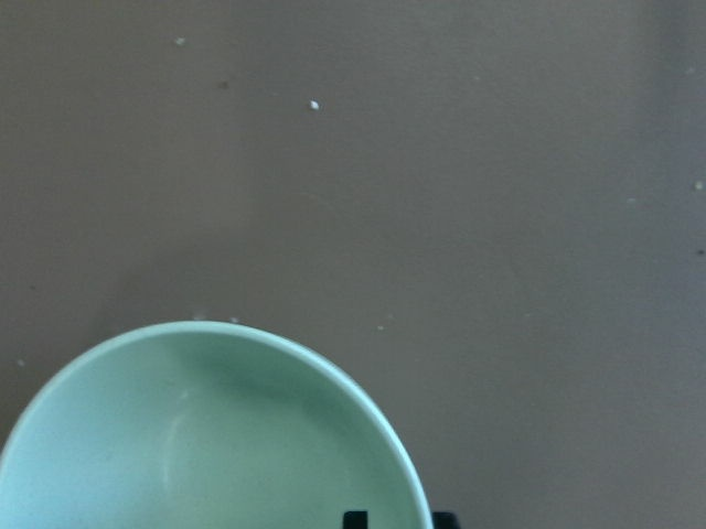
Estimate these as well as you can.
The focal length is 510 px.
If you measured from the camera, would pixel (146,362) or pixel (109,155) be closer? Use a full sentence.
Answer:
Between pixel (109,155) and pixel (146,362), the nearer to the camera turns out to be pixel (146,362).
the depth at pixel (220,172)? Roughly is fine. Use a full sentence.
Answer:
Looking through the camera, pixel (220,172) is about 20 cm away.
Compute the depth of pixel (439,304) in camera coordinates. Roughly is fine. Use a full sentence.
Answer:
The image puts pixel (439,304) at a depth of 19 cm.
